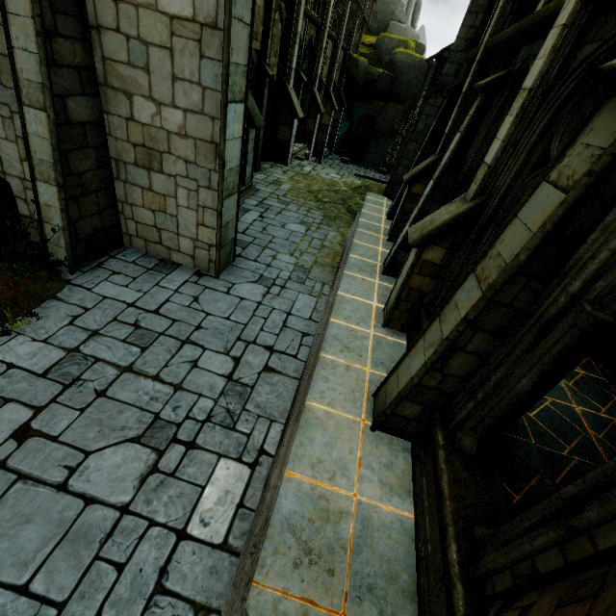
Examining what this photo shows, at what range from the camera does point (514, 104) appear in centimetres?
455

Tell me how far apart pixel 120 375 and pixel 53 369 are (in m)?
0.95

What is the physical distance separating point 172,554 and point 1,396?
127 inches

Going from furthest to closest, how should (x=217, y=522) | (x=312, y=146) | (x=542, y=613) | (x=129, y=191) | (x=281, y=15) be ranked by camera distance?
(x=312, y=146)
(x=281, y=15)
(x=129, y=191)
(x=217, y=522)
(x=542, y=613)

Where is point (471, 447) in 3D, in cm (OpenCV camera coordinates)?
(192, 164, 363)

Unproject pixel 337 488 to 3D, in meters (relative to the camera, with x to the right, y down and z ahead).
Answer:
(0.37, 2.29, 3.91)

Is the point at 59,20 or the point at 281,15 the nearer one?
the point at 59,20

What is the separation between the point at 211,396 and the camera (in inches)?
193

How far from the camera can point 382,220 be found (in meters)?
12.4

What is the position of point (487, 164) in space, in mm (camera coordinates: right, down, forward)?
(2837, -2274, 4867)

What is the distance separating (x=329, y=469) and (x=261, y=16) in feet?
49.4

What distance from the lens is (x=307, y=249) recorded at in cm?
963

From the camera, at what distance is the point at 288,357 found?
5.89 m

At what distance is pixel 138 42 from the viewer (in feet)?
17.0

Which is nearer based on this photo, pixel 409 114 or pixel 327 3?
pixel 327 3

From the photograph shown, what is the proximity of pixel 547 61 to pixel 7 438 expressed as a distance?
27.6 ft

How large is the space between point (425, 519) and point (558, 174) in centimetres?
394

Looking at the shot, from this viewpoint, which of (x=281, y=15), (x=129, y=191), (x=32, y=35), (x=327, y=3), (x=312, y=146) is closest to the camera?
(x=32, y=35)

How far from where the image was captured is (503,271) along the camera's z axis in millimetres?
2924

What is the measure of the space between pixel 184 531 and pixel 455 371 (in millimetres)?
3652

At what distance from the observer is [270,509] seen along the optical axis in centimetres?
368

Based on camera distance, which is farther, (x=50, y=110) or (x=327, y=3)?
(x=327, y=3)

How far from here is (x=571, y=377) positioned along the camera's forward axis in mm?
5805
